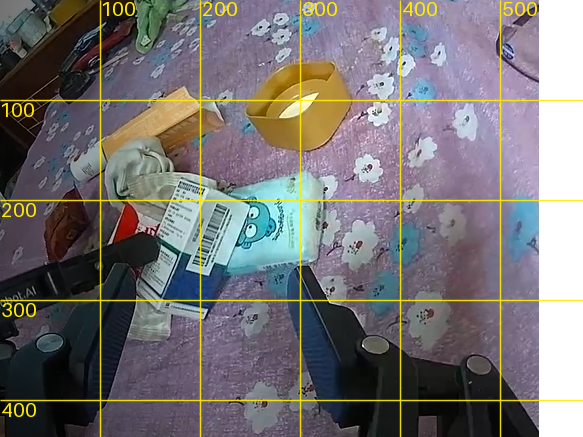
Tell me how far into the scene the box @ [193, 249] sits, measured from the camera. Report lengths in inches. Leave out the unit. 7.8
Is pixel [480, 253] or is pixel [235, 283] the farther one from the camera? pixel [235, 283]
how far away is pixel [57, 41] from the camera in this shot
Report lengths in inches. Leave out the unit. 31.2
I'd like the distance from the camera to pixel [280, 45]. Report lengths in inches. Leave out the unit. 13.5
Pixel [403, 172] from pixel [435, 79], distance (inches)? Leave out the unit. 3.1
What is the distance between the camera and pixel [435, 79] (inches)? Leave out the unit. 8.8
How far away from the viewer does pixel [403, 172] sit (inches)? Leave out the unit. 8.1
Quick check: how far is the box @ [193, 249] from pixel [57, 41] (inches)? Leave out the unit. 37.1
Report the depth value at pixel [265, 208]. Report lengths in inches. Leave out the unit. 8.3
